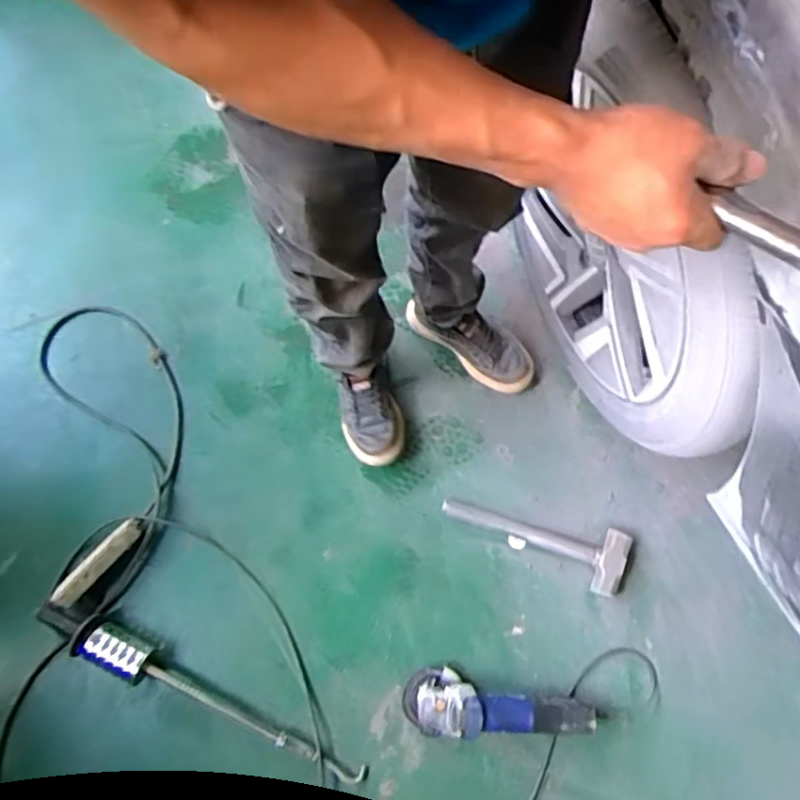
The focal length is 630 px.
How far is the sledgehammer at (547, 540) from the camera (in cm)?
104.8
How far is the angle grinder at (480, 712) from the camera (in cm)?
97.8
